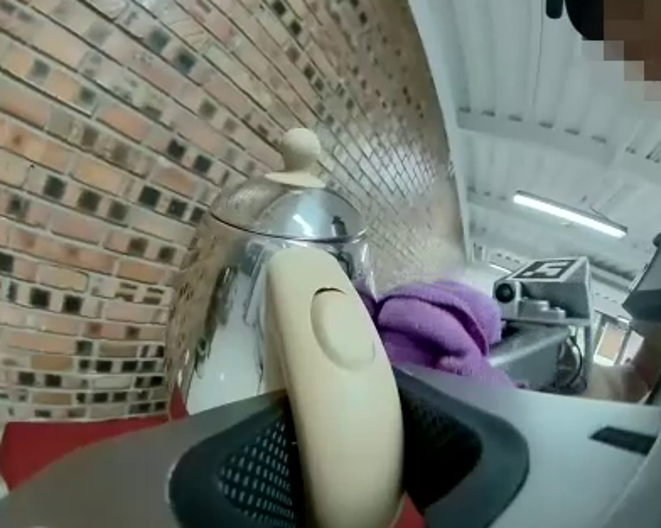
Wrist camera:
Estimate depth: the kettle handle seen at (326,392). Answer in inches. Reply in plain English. Looking through the camera, the kettle handle seen at (326,392) is about 3 in away.
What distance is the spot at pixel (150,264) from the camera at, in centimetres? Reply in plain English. Seen from the camera, the spot at pixel (150,264) lies at a depth of 57 cm.
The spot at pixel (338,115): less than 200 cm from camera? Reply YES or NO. YES.
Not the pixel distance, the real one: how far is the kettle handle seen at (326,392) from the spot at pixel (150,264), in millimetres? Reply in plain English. As the crow flies, the kettle handle seen at (326,392) to the spot at pixel (150,264) is 670 mm.
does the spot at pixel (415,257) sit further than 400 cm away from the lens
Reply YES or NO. NO.
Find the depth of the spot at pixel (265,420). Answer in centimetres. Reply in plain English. From the lens, the spot at pixel (265,420) is about 7 cm away.
